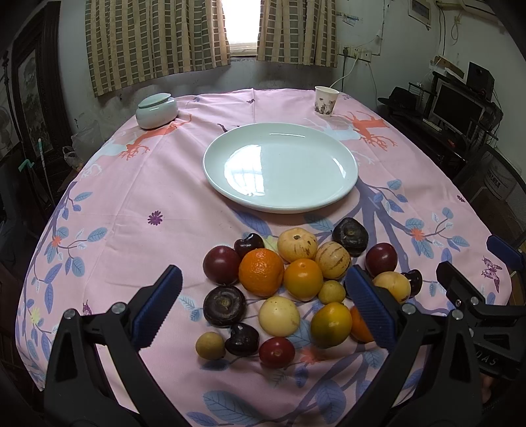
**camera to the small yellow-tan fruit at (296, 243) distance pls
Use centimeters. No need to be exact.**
Approx. 20 centimeters.

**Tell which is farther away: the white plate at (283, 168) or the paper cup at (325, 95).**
The paper cup.

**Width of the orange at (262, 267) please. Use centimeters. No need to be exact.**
Approx. 4 centimeters.

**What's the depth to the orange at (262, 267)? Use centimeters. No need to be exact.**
Approx. 18 centimeters.

